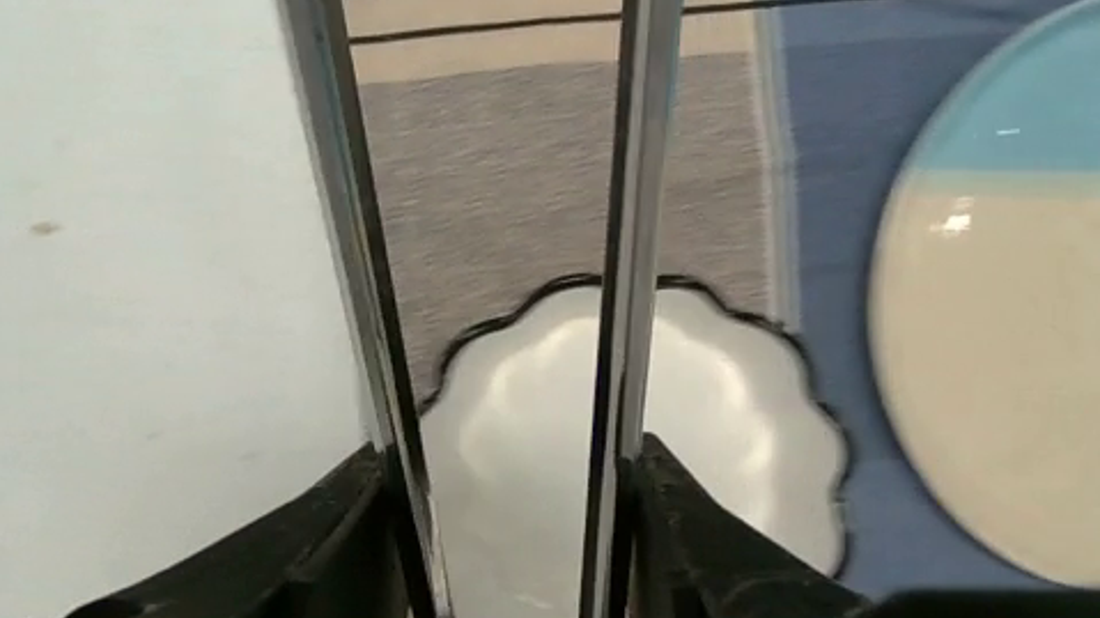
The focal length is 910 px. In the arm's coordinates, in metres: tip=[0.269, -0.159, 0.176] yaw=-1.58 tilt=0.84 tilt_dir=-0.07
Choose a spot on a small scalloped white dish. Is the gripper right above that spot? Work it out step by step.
Small scalloped white dish: at (731, 430)
Spot straight below the gripper: (513, 374)
Gap right in the image ≈ 0.075 m
Gap up in the image ≈ -0.019 m
Image right, in the arm's axes = (cos(yaw), sin(yaw)) = (cos(-1.58), sin(-1.58)) = (-0.009, -1.000)
Image up, in the arm's axes = (-sin(yaw), cos(yaw)) = (1.000, -0.009)
Move = gap right · image right + gap up · image up = 0.075 · (-0.009, -1.000) + (-0.019) · (1.000, -0.009) = (-0.020, -0.075) m
Goal = tip + move = (0.269, -0.159) + (-0.020, -0.075) = (0.249, -0.234) m
Length of the move = √((-0.020)² + (-0.075)²) = 0.078 m
Lined up (within 0.02 m)? 0.078 ≥ 0.02, so no
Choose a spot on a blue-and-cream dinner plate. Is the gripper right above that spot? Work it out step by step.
Blue-and-cream dinner plate: at (1087, 295)
Spot straight below the gripper: (513, 374)
Gap right in the image ≈ 0.197 m
Gap up in the image ≈ 0.027 m
Image right, in the arm's axes = (cos(yaw), sin(yaw)) = (cos(-1.58), sin(-1.58)) = (-0.009, -1.000)
Image up, in the arm's axes = (-sin(yaw), cos(yaw)) = (1.000, -0.009)
Move = gap right · image right + gap up · image up = 0.197 · (-0.009, -1.000) + 0.027 · (1.000, -0.009) = (0.025, -0.197) m
Goal = tip + move = (0.269, -0.159) + (0.025, -0.197) = (0.294, -0.356) m
Length of the move = √(0.025² + (-0.197)²) = 0.199 m
Lined up (within 0.02 m)? 0.199 ≥ 0.02, so no
